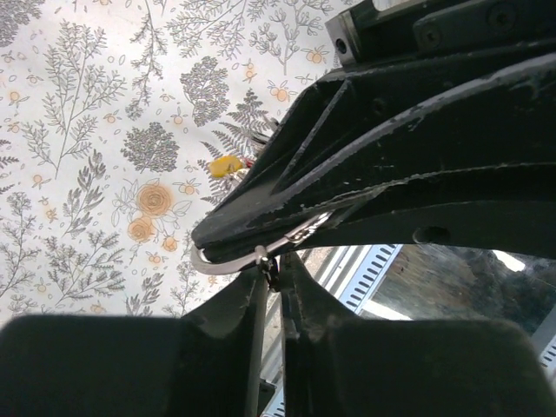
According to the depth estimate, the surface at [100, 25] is 13.7 inches from the camera.
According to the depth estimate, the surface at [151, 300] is 17.0 inches from the camera.
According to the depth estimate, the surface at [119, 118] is 14.7 inches from the camera.
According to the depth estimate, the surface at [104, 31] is 13.8 inches from the camera.
